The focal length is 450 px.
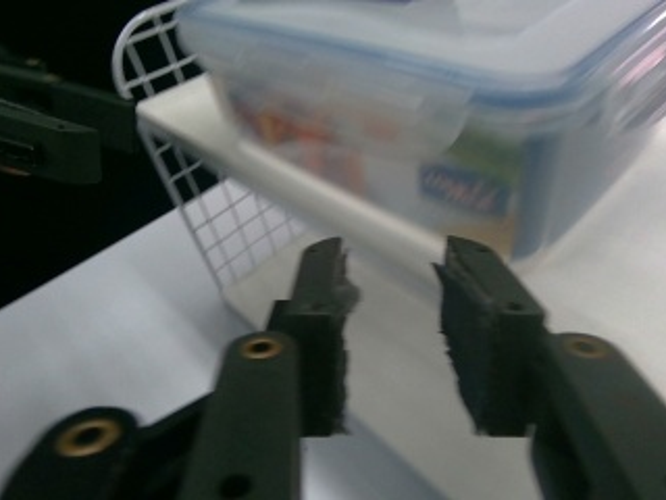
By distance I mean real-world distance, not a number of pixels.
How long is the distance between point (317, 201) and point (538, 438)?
0.458 ft

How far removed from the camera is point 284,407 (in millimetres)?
59

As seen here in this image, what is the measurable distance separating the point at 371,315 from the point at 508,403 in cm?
30.7

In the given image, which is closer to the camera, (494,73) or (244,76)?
(494,73)

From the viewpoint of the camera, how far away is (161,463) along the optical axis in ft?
0.209

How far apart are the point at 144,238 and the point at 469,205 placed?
49.5 centimetres

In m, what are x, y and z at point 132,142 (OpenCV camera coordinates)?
(-0.097, -0.052, 0.225)

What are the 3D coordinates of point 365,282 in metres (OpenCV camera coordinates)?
(0.030, 0.029, 0.412)

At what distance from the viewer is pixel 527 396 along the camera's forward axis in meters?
0.076

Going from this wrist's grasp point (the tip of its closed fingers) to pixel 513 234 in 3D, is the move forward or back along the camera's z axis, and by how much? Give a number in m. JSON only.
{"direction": "forward", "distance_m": 0.022}

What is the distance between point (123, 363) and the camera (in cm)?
41.7

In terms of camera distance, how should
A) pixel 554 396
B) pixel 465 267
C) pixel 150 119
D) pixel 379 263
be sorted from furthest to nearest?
pixel 150 119
pixel 379 263
pixel 465 267
pixel 554 396

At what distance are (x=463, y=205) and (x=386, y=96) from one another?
4.0cm

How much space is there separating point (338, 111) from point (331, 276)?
0.078 metres

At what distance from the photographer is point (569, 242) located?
0.516 feet

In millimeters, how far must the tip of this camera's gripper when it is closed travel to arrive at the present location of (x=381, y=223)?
64

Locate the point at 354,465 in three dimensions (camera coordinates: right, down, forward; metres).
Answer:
(0.015, 0.148, 0.310)

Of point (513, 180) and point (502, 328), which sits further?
point (513, 180)

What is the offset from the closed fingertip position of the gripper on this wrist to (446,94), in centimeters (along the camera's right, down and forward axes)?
(1.4, -4.6, 0.1)

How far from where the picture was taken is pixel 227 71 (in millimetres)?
191

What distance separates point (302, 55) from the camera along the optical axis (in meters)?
0.150

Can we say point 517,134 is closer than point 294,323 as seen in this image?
No

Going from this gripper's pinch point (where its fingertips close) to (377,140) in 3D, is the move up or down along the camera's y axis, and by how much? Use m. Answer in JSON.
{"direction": "up", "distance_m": 0.041}

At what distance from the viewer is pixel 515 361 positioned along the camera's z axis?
7.5 cm

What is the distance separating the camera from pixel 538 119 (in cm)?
10.3

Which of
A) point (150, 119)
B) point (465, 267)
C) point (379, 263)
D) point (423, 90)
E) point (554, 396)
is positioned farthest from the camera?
point (150, 119)

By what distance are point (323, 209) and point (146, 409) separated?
0.280m
